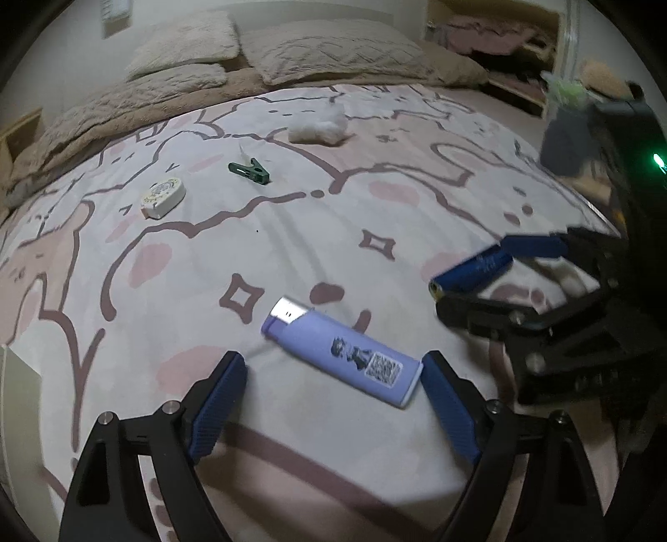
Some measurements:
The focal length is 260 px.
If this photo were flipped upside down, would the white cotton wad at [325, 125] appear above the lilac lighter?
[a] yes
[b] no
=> b
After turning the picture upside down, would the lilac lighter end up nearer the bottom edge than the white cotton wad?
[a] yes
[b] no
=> b
